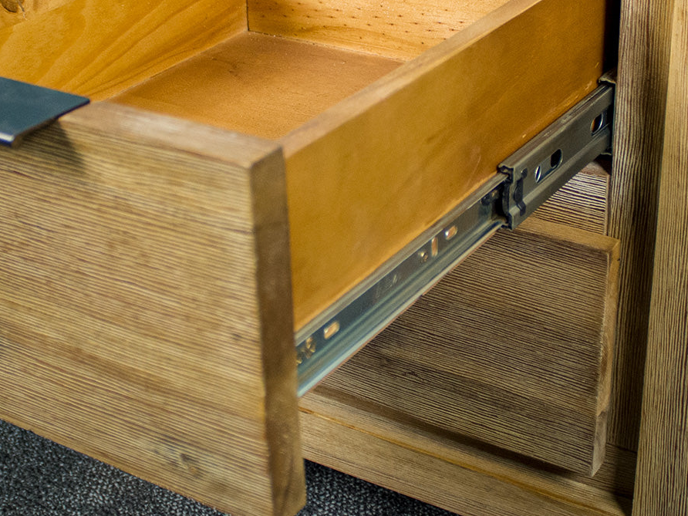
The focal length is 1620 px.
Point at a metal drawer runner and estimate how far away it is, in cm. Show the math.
Position in the image: (458, 236)
Edge pixels: (298, 370), (613, 99)
Apparent span = sqrt((613 - 298)**2 + (370 - 99)**2) = 416 px
True span ~ 25.0 cm
Depth = focal length * true span / apparent span = 1620 * 25.0 / 416 = 97.4 cm
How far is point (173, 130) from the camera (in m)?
0.812
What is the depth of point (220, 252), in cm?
80.9
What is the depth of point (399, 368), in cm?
131.0
